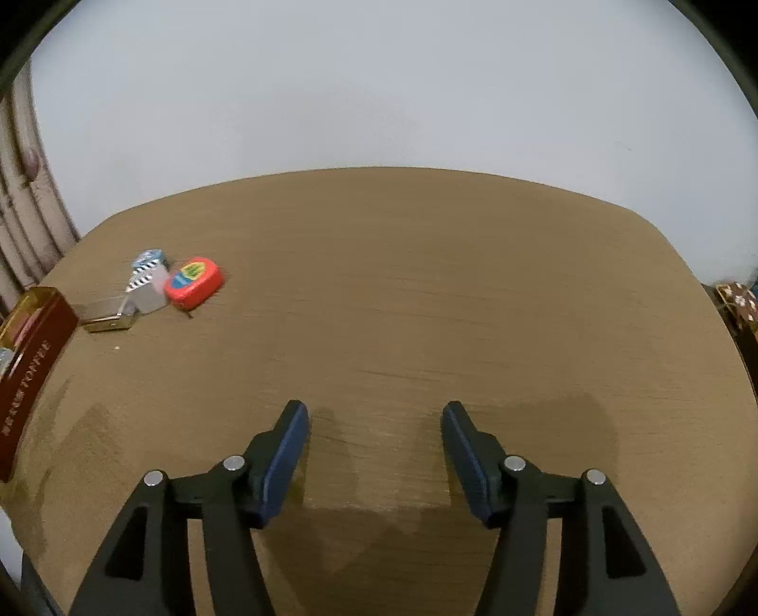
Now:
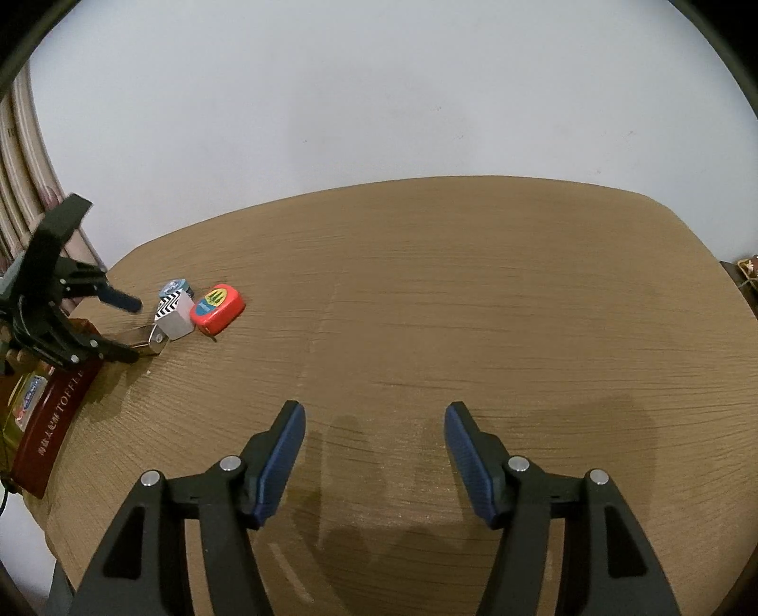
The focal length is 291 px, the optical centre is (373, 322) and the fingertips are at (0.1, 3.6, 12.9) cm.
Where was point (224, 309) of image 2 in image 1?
[202, 283]
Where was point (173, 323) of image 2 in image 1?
[146, 296]
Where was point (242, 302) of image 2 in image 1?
[221, 277]
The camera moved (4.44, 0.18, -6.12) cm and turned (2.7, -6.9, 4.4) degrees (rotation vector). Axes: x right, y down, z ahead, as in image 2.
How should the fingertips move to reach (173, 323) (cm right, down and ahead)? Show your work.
In image 1: (146, 296)
Lens distortion: too large to triangulate
Depth by eye ≈ 23.1 cm
Right of the camera ≈ -19.1 cm
Down from the camera ≈ 0.1 cm
Offset = (right, down, depth) − fingertips = (-19.1, 0.1, 23.1) − (0.1, 3.6, 12.9) = (-19.2, -3.5, 10.2) cm
Would closing now pinch that exact spot? no
